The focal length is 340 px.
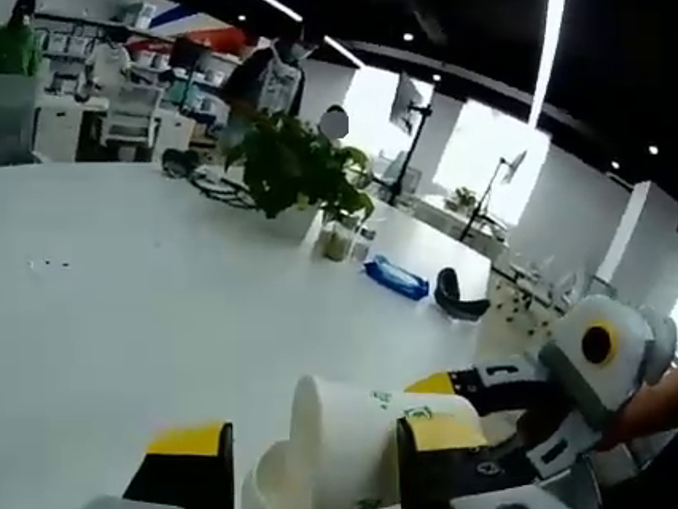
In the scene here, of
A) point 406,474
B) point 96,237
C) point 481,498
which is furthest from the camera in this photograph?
point 96,237

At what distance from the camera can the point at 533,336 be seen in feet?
11.420

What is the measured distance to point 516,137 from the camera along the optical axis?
196.54 inches

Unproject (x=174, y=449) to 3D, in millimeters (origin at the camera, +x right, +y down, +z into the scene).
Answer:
(-47, 56, 77)

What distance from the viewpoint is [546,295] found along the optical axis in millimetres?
3710

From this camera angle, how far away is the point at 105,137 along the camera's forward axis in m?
2.217

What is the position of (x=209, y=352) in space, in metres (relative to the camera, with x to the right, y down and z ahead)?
(-0.169, 0.128, 0.405)

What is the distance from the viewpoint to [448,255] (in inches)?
58.56

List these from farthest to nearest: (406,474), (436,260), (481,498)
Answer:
(436,260)
(406,474)
(481,498)

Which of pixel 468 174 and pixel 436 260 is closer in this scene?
pixel 436 260

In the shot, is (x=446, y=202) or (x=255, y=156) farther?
(x=446, y=202)

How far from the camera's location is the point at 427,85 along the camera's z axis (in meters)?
5.598

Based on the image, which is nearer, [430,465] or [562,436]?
[430,465]

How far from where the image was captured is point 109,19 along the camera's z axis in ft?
10.498

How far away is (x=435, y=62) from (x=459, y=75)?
1.487 feet

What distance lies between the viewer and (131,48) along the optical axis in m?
3.800

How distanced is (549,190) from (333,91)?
14.372 ft

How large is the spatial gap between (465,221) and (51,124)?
398.4 cm

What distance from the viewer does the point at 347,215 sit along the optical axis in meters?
0.859

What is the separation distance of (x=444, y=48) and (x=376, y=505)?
560.8 centimetres

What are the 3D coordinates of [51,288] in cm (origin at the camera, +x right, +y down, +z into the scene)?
(-40.9, 4.6, 35.0)

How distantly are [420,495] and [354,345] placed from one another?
0.501m

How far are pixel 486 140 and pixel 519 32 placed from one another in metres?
2.492
